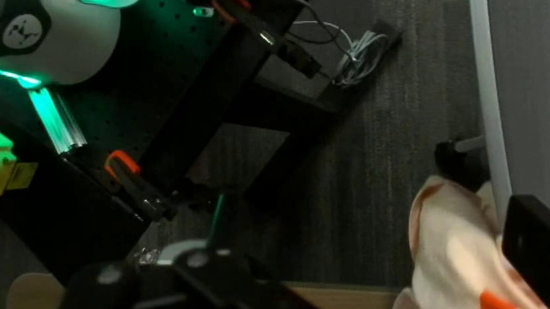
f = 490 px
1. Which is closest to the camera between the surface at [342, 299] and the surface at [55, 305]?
Looks like the surface at [342, 299].
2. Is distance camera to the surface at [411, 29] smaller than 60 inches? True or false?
True.
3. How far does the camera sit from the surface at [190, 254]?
Estimated at 4.6 inches.
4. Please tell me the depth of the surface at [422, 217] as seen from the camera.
13.9 inches from the camera.
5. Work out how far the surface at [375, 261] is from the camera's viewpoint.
I'd estimate 51.2 inches.
